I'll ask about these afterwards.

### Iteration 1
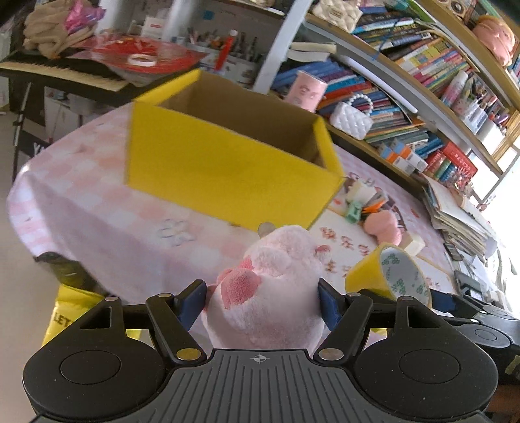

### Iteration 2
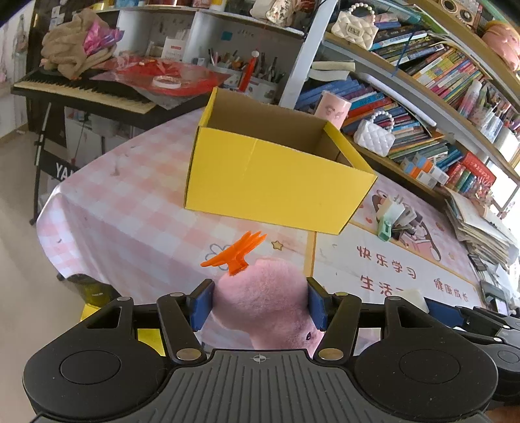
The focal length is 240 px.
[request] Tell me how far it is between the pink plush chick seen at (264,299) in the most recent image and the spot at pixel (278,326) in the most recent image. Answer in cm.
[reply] 1.7
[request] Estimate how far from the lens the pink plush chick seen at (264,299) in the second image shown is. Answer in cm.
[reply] 12.2
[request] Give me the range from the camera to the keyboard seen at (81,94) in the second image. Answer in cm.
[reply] 47.7
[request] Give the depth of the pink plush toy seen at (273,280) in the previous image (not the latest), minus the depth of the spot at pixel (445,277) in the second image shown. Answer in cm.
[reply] -28.6
